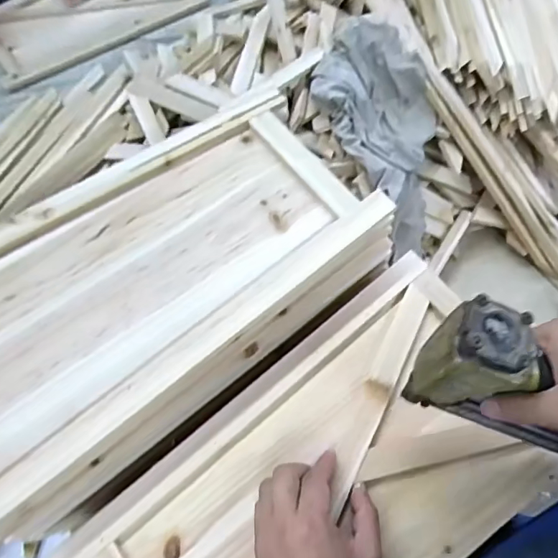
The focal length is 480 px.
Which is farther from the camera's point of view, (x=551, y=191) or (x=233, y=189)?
(x=551, y=191)

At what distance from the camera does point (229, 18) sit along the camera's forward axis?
87.8 cm

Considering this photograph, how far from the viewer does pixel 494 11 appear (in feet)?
2.62

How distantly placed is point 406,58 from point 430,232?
26.5 cm

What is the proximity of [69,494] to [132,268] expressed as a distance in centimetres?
20.7

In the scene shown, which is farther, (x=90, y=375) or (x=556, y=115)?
(x=556, y=115)

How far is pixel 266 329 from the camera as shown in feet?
1.56

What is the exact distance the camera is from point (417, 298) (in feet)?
1.64

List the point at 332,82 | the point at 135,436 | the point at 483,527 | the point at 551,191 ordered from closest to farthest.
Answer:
the point at 483,527 < the point at 135,436 < the point at 332,82 < the point at 551,191

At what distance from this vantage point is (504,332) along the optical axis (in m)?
0.29

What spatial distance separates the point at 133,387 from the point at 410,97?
588 millimetres

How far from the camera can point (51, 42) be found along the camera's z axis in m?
0.98

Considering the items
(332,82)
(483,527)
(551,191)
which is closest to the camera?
(483,527)

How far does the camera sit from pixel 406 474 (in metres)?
0.43

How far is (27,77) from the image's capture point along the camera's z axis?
0.96 meters

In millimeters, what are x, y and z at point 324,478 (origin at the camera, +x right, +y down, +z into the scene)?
(39, 169, 396)

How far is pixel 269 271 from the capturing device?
45.7cm

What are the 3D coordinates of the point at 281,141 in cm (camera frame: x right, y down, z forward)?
(0.4, -14.5, 51.4)

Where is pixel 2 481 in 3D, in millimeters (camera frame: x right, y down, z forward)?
(-220, 163, 392)

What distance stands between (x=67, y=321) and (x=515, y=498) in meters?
0.44

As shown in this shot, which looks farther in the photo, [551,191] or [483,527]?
[551,191]

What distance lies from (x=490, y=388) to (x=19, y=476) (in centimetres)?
36.8

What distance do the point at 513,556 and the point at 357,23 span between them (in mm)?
713
